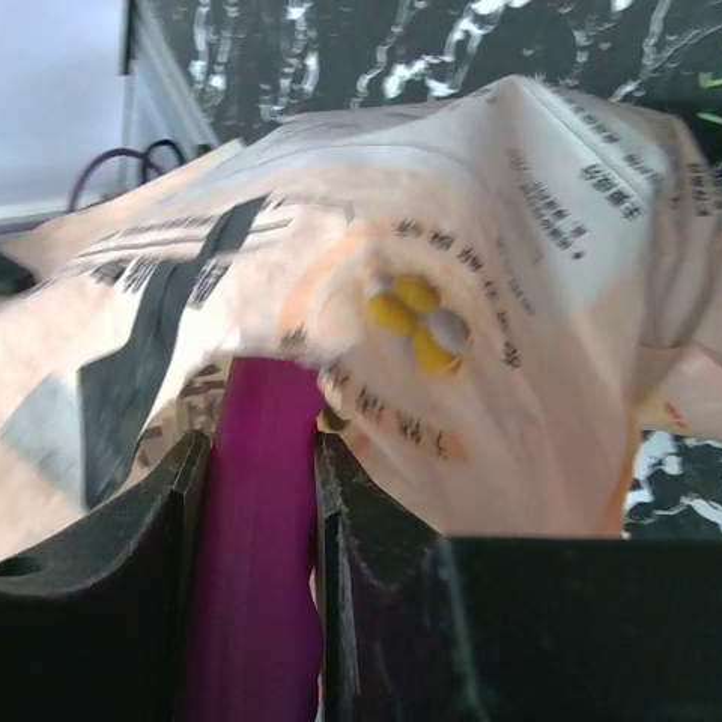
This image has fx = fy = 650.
If the litter bag near (483, 248) swapped spots with whatever lies at the centre of the frame, would the litter bag near (483, 248) head right or left? Left.
Cutting the print down the middle and keeping only the right piece, would you still have most of the litter bag near (483, 248)? Yes.
